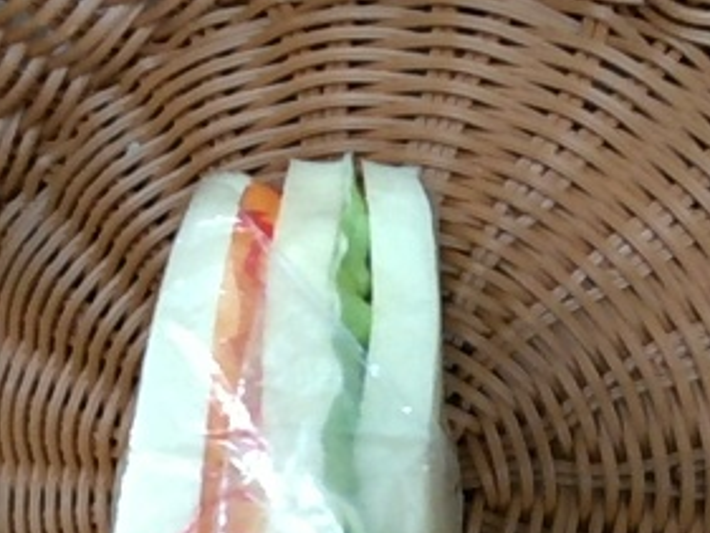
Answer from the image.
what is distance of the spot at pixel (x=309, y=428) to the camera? 0.154 meters
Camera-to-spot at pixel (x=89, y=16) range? 0.215 meters
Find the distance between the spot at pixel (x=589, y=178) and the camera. 0.201 meters
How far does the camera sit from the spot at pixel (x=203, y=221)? 0.187 meters
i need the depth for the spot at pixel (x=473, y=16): 0.209 meters
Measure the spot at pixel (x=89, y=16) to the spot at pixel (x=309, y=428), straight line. 0.112 meters
